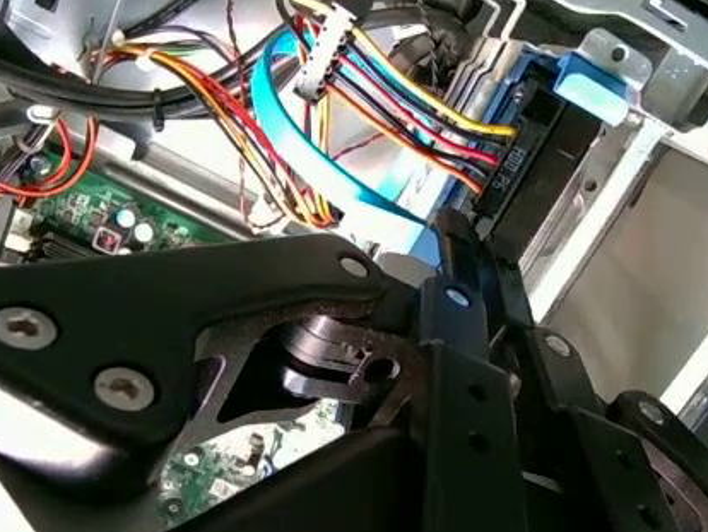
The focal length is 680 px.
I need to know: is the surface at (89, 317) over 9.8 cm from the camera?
No.

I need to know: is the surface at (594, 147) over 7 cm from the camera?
Yes.

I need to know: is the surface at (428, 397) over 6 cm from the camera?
Yes.

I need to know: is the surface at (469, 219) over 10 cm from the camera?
Yes.

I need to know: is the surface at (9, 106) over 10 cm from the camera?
Yes.

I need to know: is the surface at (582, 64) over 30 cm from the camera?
No.

